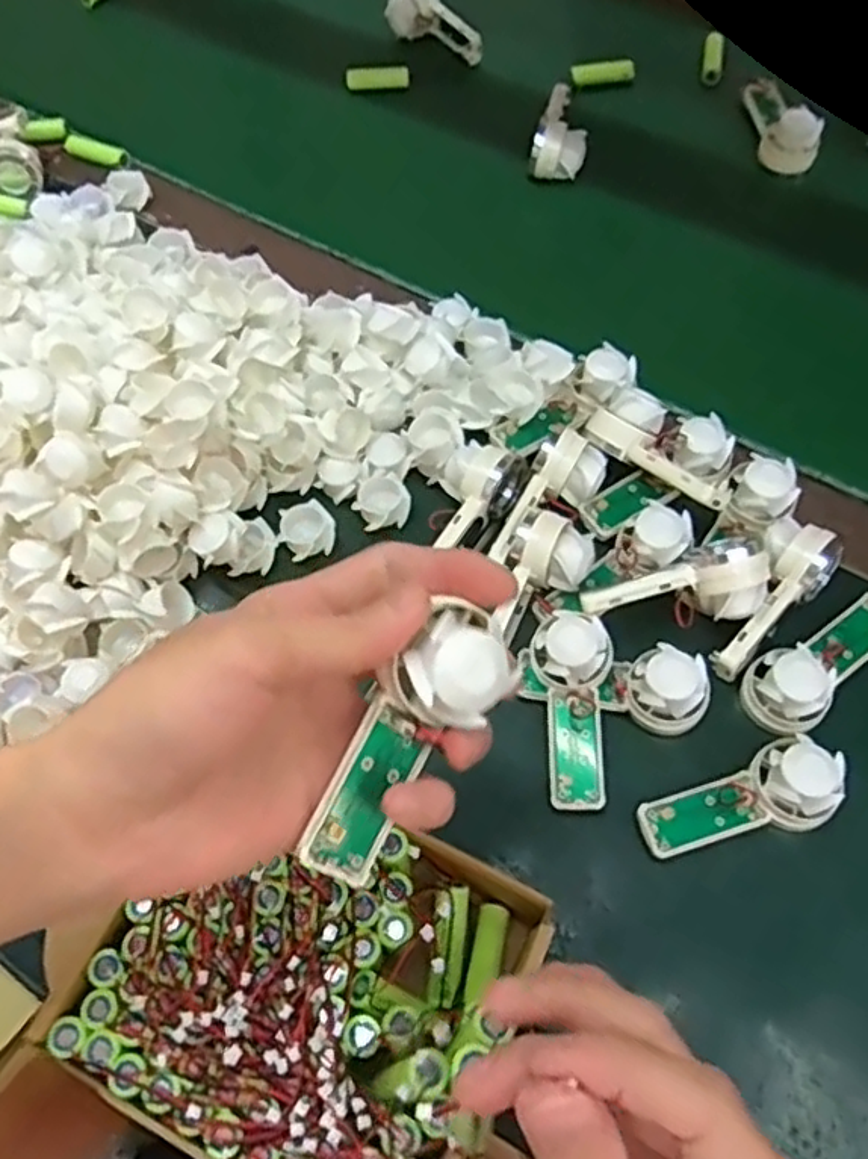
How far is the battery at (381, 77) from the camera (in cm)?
67.6
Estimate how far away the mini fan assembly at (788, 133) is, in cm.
61.9
